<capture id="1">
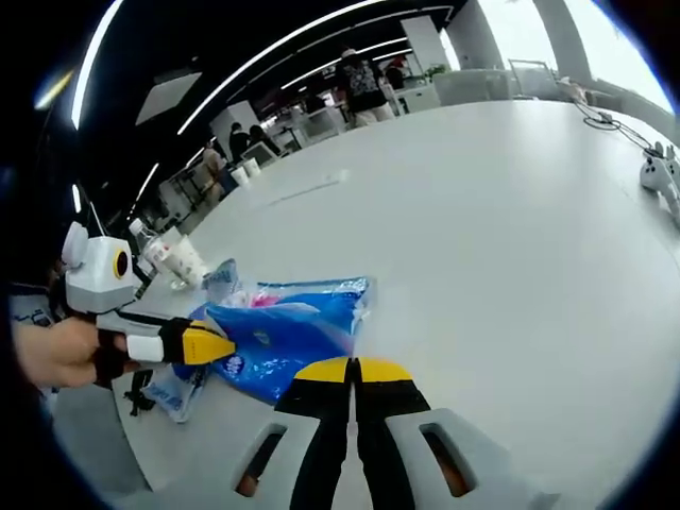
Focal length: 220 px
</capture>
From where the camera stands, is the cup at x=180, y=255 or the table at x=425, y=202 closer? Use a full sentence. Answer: Of the table at x=425, y=202 and the cup at x=180, y=255, the one nearer the lens is the table.
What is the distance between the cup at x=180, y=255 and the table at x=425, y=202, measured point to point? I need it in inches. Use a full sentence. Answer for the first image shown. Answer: Measured point to point, the cup at x=180, y=255 and the table at x=425, y=202 are 15.0 in apart.
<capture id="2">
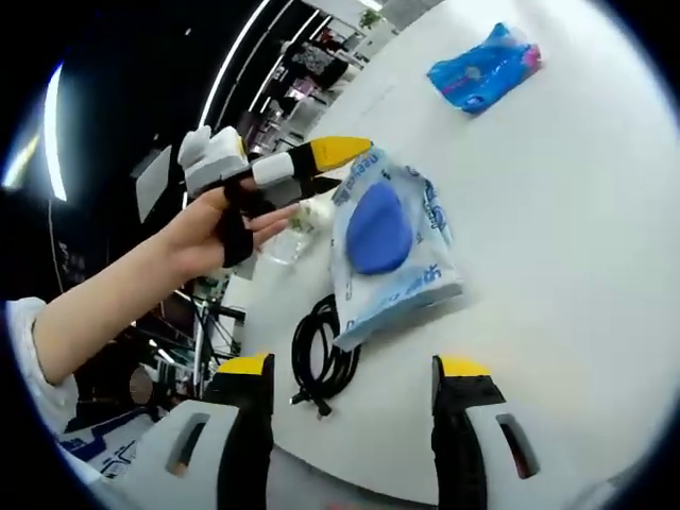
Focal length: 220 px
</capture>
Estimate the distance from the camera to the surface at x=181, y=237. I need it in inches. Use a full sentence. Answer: In this image, the depth of the surface at x=181, y=237 is roughly 6.3 in.
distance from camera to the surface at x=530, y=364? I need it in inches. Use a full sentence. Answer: The picture puts the surface at x=530, y=364 at a depth of 2.9 in.
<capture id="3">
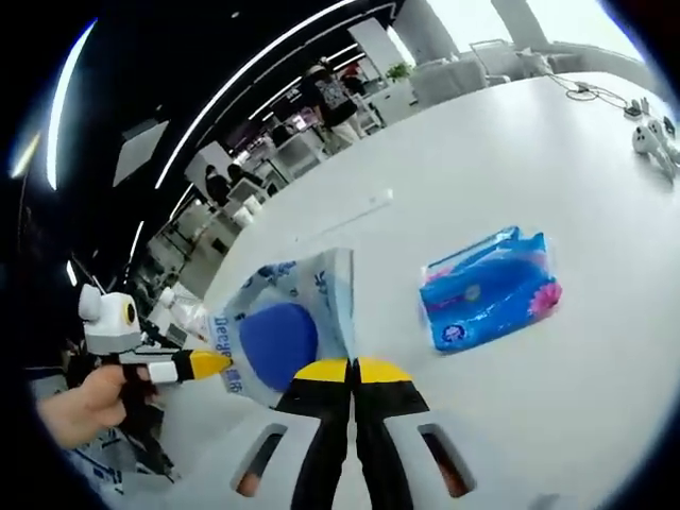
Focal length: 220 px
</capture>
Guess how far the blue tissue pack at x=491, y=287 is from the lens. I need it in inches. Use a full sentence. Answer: Relative to the camera, the blue tissue pack at x=491, y=287 sits at a depth of 6.9 in.
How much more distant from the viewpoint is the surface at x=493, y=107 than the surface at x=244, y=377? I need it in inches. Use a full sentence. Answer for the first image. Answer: The surface at x=493, y=107 is farther from the camera than the surface at x=244, y=377 by 14.1 in.
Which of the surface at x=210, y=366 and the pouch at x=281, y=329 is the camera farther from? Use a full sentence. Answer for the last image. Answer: Seen from the camera, of the surface at x=210, y=366 and the pouch at x=281, y=329 the further one is the surface at x=210, y=366.
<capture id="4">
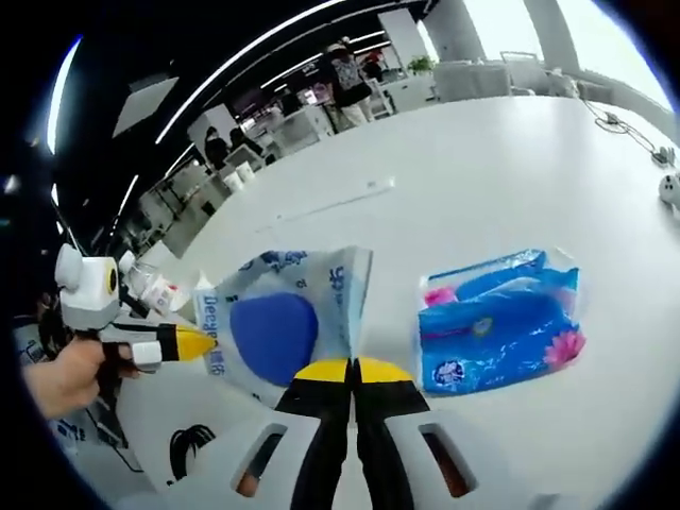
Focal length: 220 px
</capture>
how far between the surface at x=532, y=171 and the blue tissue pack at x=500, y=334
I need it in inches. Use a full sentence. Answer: The distance from the surface at x=532, y=171 to the blue tissue pack at x=500, y=334 is 10.6 in.
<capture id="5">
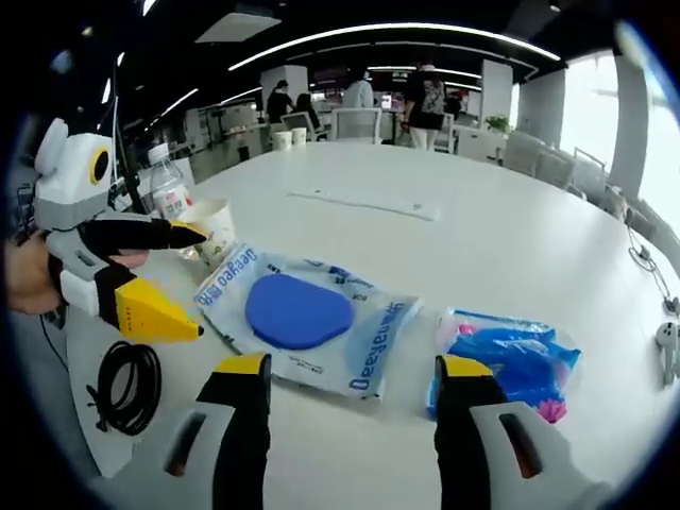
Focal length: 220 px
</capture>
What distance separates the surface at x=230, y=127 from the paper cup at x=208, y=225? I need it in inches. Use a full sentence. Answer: The real-world distance between the surface at x=230, y=127 and the paper cup at x=208, y=225 is approximately 225.4 in.
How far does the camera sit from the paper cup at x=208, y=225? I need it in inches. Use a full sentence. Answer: The distance between the lens and the paper cup at x=208, y=225 is 8.3 in.
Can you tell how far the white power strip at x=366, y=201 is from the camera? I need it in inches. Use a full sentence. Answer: The distance from the camera to the white power strip at x=366, y=201 is 15.4 in.
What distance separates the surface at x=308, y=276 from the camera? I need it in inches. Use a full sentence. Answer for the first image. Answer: Relative to the camera, the surface at x=308, y=276 sits at a depth of 8.8 in.
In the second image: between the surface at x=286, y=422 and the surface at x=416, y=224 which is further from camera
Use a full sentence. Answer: Between the surface at x=286, y=422 and the surface at x=416, y=224, the greater distance from the camera belongs to the surface at x=286, y=422.
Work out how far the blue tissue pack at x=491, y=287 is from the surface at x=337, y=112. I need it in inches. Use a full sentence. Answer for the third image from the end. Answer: A string stretched from the blue tissue pack at x=491, y=287 to the surface at x=337, y=112 would measure 95.0 in.
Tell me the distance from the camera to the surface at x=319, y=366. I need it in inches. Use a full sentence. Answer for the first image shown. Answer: Relative to the camera, the surface at x=319, y=366 sits at a depth of 3.9 in.
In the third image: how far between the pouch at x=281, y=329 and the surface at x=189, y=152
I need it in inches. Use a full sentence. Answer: The direct distance between the pouch at x=281, y=329 and the surface at x=189, y=152 works out to 239.8 in.
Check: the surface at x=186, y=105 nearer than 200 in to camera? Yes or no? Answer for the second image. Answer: yes
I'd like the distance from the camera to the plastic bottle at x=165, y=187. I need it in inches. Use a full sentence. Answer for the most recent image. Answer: The plastic bottle at x=165, y=187 is at a depth of 8.3 in.
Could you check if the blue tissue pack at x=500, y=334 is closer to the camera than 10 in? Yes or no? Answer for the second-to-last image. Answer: yes
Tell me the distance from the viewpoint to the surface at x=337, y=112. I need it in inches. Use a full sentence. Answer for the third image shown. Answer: The surface at x=337, y=112 lies at roughly 78.3 in from the camera.
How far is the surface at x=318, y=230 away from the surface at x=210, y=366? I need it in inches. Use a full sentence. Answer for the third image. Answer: The surface at x=318, y=230 and the surface at x=210, y=366 are 14.2 in apart.
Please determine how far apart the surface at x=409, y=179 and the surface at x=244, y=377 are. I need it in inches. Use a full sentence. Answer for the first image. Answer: A straight line from the surface at x=409, y=179 to the surface at x=244, y=377 would be 12.1 in long.
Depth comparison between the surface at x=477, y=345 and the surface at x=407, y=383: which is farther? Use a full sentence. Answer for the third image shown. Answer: Comparing the surface at x=407, y=383 and the surface at x=477, y=345, the more distant object is the surface at x=477, y=345.
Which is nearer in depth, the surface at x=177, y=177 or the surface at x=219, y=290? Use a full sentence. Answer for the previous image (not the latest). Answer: Of the surface at x=219, y=290 and the surface at x=177, y=177, the one nearer the lens is the surface at x=219, y=290.
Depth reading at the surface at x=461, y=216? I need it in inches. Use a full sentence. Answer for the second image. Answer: The depth of the surface at x=461, y=216 is 5.6 in.
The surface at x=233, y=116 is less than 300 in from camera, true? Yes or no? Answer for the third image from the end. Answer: yes
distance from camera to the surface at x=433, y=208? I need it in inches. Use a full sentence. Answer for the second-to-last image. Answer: The distance between the camera and the surface at x=433, y=208 comes out to 10.5 in.
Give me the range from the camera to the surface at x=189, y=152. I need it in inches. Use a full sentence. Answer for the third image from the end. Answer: From where the picture was taken, the surface at x=189, y=152 is about 157.4 in away.
